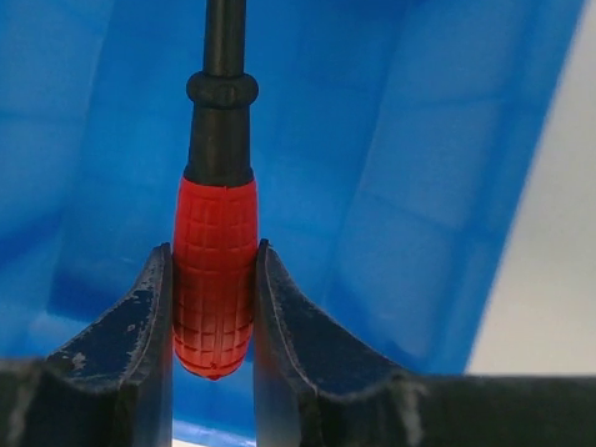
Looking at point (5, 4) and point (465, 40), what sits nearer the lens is point (5, 4).
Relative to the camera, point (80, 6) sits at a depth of 18.7 cm.
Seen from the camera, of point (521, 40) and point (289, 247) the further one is point (289, 247).
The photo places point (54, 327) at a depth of 24.1 cm.
